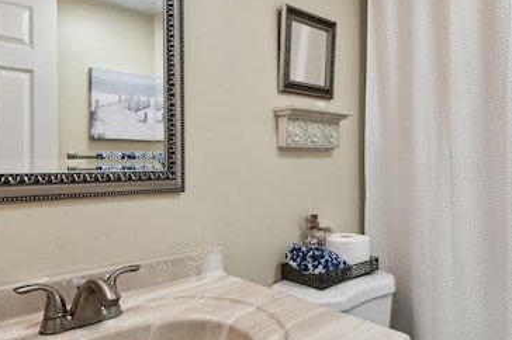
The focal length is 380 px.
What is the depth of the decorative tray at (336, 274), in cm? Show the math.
Opposite edges: (280, 276), (378, 269)
True size ≈ 30.9 cm
Apparent size = √((378 - 280)² + (276 - 269)²) = 98 px
Distance from the camera = focal length × true size / apparent size = 380 × 30.9 / 98 = 119.8 cm
